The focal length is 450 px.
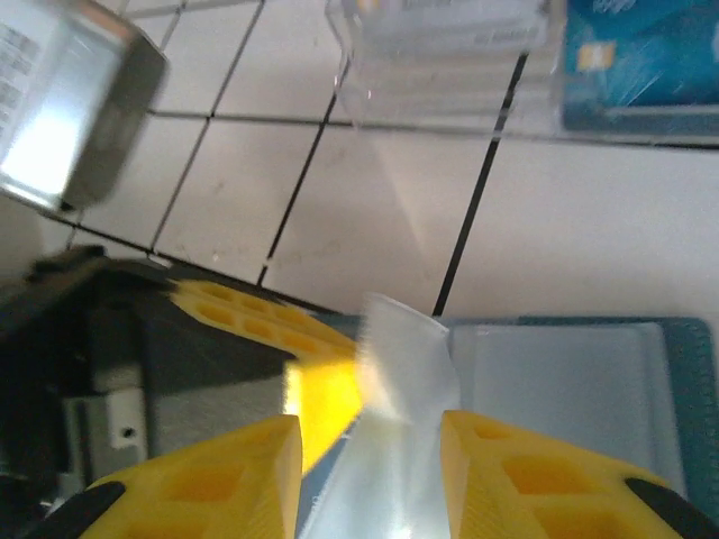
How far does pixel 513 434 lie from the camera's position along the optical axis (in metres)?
0.078

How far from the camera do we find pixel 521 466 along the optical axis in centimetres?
7.0

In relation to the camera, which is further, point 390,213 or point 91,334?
point 390,213

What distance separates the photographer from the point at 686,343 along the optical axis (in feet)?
0.455

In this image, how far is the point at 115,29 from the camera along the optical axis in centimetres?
8.3

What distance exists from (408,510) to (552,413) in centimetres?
6.1

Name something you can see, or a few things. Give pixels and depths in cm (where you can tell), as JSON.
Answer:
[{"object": "clear plastic tray", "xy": [449, 46]}, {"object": "bright blue card", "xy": [635, 57], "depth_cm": 15.0}]

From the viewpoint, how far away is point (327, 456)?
18.4cm

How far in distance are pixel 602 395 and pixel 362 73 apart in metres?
0.200

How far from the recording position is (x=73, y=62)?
8.1 centimetres

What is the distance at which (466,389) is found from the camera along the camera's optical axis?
0.536 ft

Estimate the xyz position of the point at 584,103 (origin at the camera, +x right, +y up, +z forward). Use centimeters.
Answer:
(8.6, 6.5, 16.8)

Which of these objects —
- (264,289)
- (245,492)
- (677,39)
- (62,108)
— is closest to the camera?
(245,492)

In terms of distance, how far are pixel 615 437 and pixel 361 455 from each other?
87mm

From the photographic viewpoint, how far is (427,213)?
0.663 feet

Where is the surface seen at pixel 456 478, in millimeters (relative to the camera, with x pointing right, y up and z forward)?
(17, -37, 79)

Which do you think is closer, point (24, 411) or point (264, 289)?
point (24, 411)

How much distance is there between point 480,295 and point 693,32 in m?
0.110
